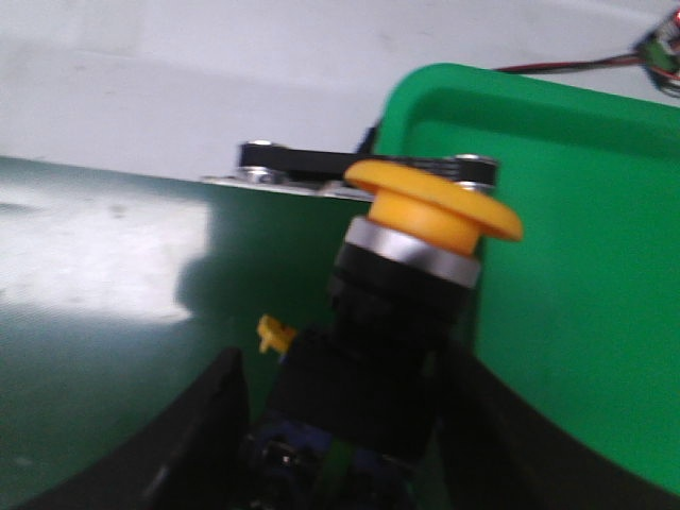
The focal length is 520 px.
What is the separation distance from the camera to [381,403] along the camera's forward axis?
9.8 cm

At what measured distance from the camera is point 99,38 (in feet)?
0.895

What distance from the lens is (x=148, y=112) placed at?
274 mm

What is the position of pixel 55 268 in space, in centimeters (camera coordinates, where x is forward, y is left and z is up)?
(19.4, 10.3, -0.9)

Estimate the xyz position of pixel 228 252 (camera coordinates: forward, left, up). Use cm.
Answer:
(21.1, 4.3, -0.4)

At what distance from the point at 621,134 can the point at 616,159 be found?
2.3 centimetres

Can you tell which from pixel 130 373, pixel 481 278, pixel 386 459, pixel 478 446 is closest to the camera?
pixel 478 446

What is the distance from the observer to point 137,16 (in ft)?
0.914

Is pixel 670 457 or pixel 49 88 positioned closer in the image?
pixel 49 88

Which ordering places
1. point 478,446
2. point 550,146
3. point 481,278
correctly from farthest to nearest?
point 550,146, point 481,278, point 478,446

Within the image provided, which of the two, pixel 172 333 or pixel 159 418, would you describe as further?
pixel 172 333

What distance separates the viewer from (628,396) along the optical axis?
318 millimetres

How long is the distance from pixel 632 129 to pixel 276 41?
212 millimetres

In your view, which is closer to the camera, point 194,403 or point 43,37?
point 194,403

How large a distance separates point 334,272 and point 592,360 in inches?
10.42

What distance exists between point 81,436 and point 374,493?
5.46 inches

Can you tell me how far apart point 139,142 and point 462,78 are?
0.568 feet

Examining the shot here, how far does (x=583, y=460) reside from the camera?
0.074 m

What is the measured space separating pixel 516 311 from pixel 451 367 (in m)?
0.222

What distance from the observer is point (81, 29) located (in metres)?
0.272

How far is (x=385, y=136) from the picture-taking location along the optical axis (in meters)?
0.268

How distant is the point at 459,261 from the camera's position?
103 millimetres

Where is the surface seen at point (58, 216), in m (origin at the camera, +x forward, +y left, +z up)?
(0.197, 0.103, 0.010)
